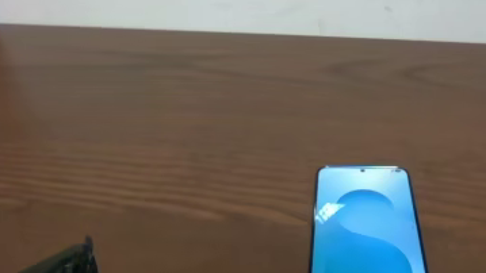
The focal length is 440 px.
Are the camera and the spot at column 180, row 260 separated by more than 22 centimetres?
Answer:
Yes
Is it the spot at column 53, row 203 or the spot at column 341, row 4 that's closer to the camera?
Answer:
The spot at column 53, row 203
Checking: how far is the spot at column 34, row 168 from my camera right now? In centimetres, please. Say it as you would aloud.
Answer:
Forty-one centimetres
